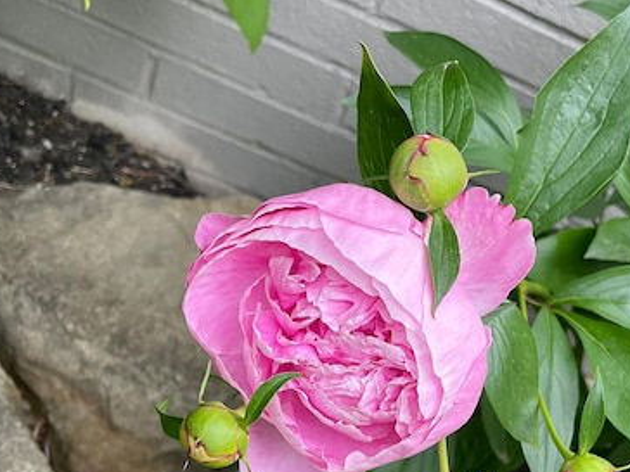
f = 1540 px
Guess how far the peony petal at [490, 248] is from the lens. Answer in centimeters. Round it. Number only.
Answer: 55
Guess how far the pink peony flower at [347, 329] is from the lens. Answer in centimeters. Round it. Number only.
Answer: 54
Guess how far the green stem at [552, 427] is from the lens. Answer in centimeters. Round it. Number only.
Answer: 59
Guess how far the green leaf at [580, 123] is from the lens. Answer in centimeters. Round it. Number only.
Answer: 63
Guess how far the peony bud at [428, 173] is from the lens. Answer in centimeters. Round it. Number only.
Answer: 53
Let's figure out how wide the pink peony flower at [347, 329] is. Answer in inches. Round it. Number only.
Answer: 5
